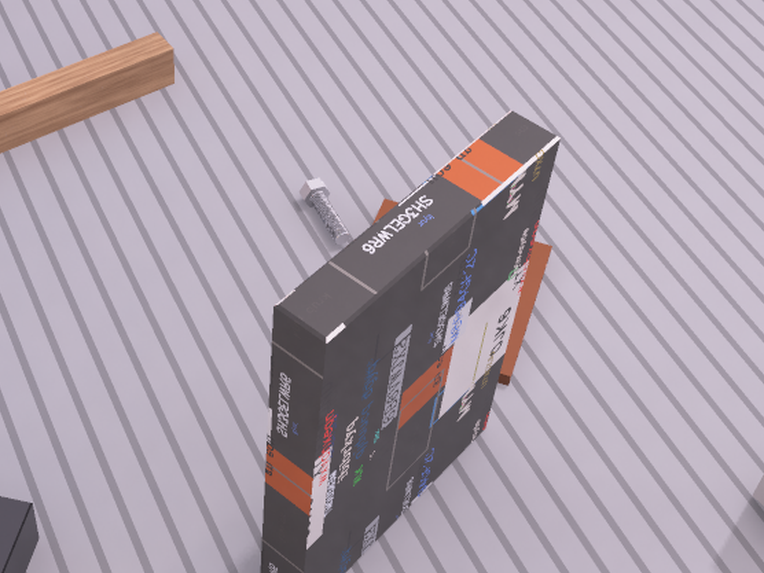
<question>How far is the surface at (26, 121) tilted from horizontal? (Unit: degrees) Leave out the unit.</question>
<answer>90</answer>
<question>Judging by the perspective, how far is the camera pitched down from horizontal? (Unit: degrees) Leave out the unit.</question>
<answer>48</answer>
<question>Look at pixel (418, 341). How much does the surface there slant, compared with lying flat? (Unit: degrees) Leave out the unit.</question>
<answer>90</answer>
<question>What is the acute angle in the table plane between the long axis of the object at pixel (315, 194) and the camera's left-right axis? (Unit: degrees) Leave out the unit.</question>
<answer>65</answer>
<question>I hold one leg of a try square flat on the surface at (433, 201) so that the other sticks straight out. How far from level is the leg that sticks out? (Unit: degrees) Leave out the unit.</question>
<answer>90</answer>
